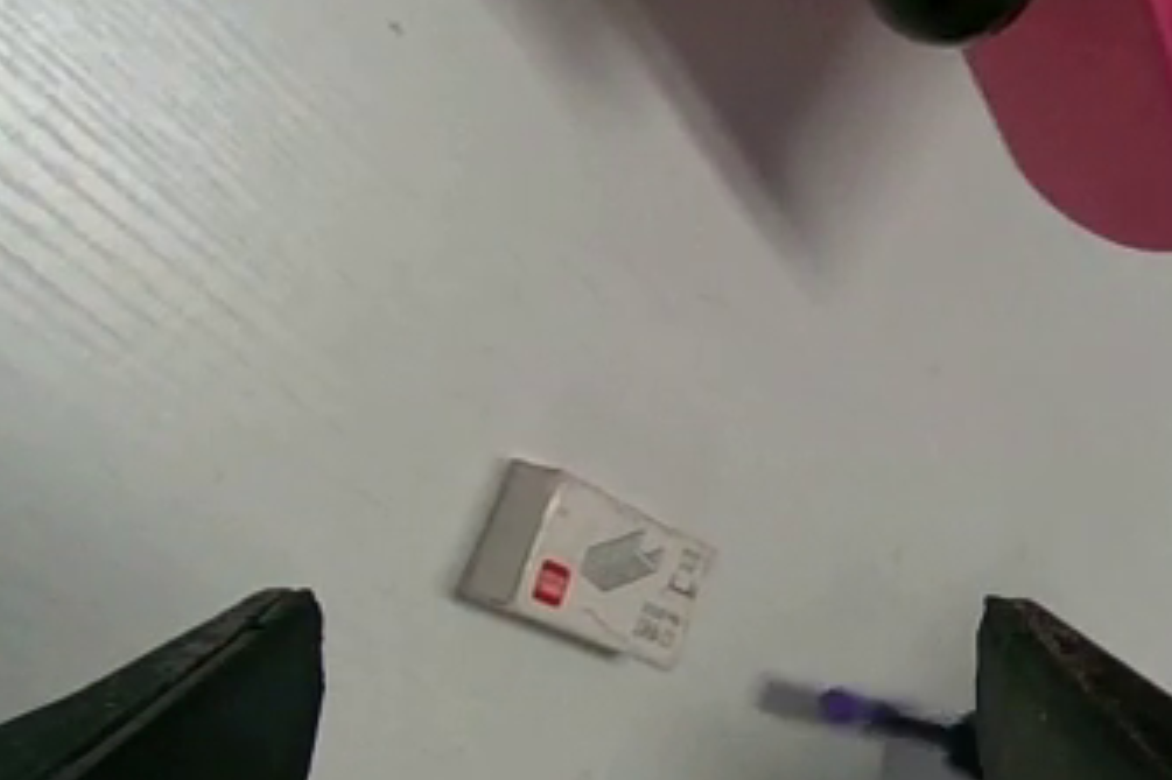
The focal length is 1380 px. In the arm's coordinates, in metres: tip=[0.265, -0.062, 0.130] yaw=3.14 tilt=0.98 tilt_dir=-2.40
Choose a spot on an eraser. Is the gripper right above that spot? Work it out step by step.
Eraser: at (565, 561)
Where the gripper would land: (130, 435)
Offset right in the picture ≈ 0.079 m
Offset up in the picture ≈ -0.038 m
Picture right, in the arm's axes = (cos(yaw), sin(yaw)) = (cos(3.14), sin(3.14)) = (-1.000, 0.002)
Picture up, in the arm's axes = (-sin(yaw), cos(yaw)) = (-0.002, -1.000)
Move = offset right × picture right + offset up × picture up = 0.079 × (-1.000, 0.002) + (-0.038) × (-0.002, -1.000) = (-0.079, 0.038) m
Target = tip + move = (0.265, -0.062) + (-0.079, 0.038) = (0.186, -0.024) m
Length of the move = √((-0.079)² + 0.038²) = 0.088 m
Lined up (within 0.02 m)? 0.088 ≥ 0.02, so no
